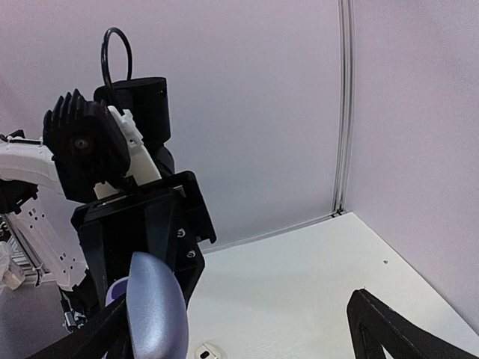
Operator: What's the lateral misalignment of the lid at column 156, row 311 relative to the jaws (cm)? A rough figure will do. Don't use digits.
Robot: Three centimetres left
